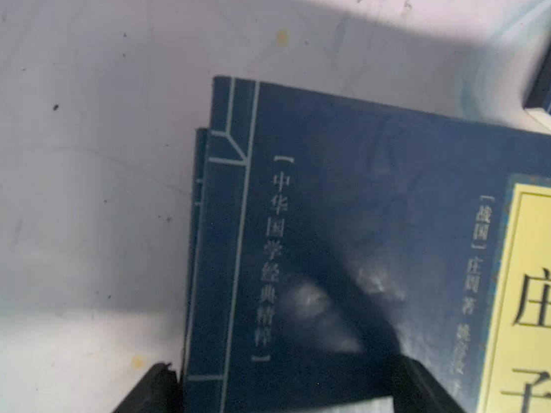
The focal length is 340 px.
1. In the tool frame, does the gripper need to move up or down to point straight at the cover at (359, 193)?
up
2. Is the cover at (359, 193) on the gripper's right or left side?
right
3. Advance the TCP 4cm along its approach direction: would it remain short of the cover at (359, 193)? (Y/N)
N
